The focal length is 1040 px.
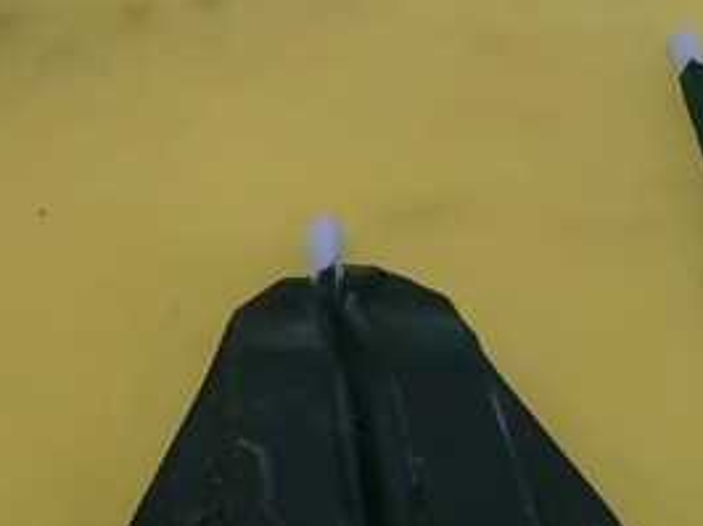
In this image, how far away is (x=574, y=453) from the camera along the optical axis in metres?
0.102

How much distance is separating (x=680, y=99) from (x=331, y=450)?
0.273 feet

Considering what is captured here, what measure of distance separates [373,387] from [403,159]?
0.166 ft

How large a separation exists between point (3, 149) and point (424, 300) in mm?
57

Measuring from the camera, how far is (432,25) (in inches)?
5.51

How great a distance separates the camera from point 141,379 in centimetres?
10.1

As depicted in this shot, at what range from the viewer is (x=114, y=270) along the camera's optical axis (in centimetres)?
10.9

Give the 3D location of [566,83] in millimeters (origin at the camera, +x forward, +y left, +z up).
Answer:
(135, -27, 23)

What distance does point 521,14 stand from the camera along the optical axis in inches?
5.64

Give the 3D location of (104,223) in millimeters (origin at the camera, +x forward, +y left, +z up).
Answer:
(113, 28, 4)

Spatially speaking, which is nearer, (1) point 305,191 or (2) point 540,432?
(2) point 540,432

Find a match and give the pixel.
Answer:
(323, 247)

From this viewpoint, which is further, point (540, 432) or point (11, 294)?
point (11, 294)

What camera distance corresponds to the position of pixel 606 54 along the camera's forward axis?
13.9 cm

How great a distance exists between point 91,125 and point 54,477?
46mm

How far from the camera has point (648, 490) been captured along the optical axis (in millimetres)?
101

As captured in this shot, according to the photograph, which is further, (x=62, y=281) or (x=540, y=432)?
(x=62, y=281)

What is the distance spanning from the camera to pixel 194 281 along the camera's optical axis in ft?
0.358
